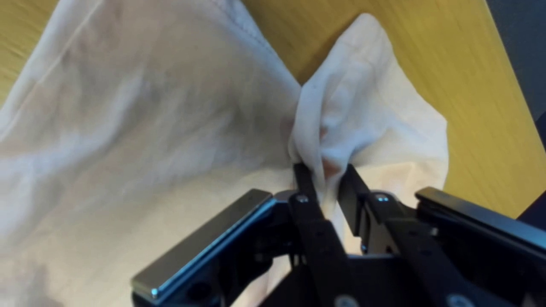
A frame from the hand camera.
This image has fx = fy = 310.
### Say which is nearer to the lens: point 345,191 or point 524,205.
Point 345,191 is the nearer one.

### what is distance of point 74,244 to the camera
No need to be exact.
Its depth is about 6 inches.

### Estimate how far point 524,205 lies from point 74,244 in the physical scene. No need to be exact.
Around 14 inches.

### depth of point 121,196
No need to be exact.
The camera is 6 inches from point 121,196.

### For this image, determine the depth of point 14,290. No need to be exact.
It's about 6 inches away.

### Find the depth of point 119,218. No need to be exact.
It's 6 inches away.

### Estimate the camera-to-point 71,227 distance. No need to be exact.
Close to 6 inches.

